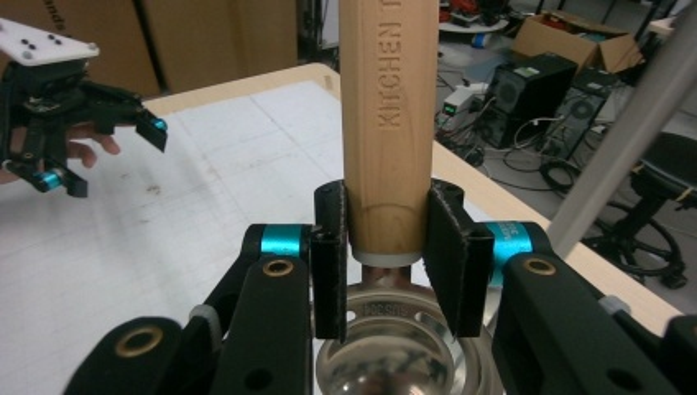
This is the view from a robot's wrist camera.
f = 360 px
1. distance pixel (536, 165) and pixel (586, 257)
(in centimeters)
Somewhere around 137.6 centimeters.
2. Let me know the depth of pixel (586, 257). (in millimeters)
420 millimeters.
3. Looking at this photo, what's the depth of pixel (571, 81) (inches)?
About 64.2 inches.
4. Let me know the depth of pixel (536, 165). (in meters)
The depth is 1.644 meters.
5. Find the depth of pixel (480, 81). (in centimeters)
That's 221.6 centimeters.
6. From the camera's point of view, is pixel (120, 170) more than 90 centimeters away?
No.
